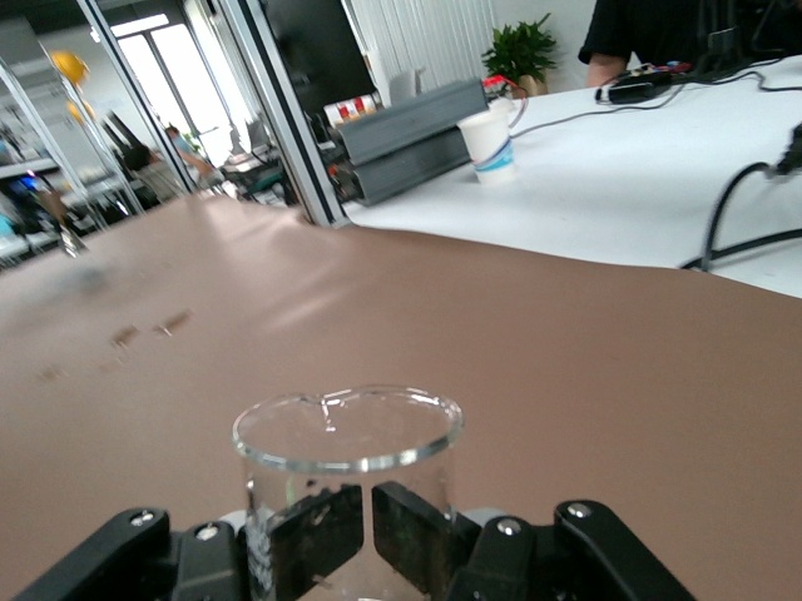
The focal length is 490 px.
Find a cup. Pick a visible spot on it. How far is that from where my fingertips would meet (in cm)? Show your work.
Where the fingertips would meet: pixel (371, 479), depth ~ 16.4 cm
Cup: pixel (485, 130), depth ~ 62.6 cm
Forward = object depth - fingertip depth = 62.6 - 16.4 = 46.2 cm
Right of the fingertips ~ 11.7 cm
Down from the fingertips ~ -28.2 cm
Straight-line distance = sqrt(forward**2 + right**2 + down**2) = sqrt(46.2**2 + 11.7**2 + (-28.2)**2) = 55.4 cm
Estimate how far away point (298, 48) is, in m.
1.061
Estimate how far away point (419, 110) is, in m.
0.750
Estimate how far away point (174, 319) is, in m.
0.565
